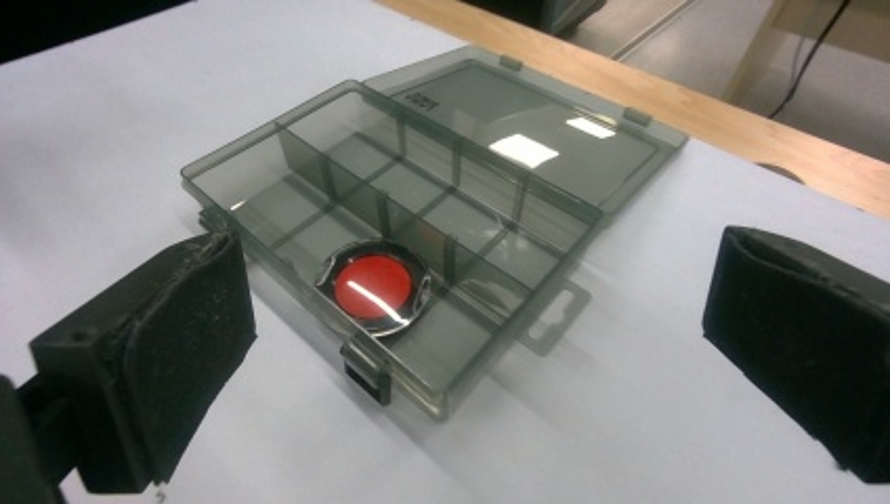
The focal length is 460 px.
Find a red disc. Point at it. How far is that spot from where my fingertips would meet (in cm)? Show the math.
Where the fingertips would meet: pixel (480, 278), depth ~ 11.2 cm
Red disc: pixel (372, 284), depth ~ 24.6 cm
Forward = object depth - fingertip depth = 24.6 - 11.2 = 13.4 cm
Right of the fingertips ~ -4.7 cm
Down from the fingertips ~ 1.1 cm
Straight-line distance = sqrt(forward**2 + right**2 + down**2) = sqrt(13.4**2 + (-4.7)**2 + 1.1**2) = 14.2 cm
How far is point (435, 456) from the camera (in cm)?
19.9
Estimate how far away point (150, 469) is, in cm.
6.1
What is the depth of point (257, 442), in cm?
20.1
